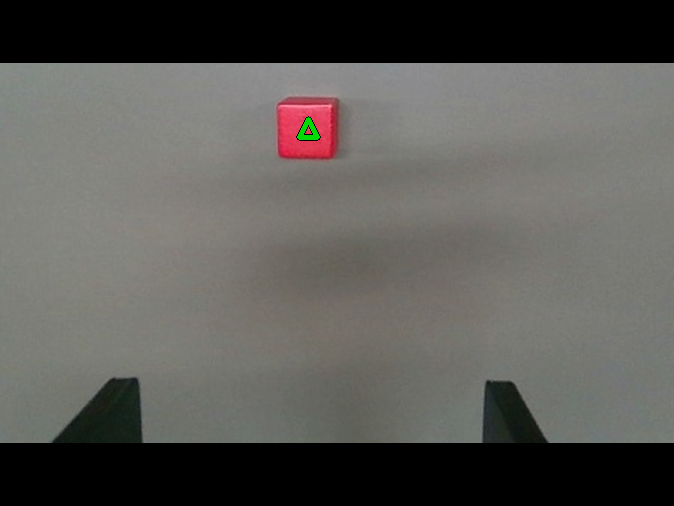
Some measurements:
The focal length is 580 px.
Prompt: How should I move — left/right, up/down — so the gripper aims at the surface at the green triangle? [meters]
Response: left: 0.028 m, then up: 0.071 m

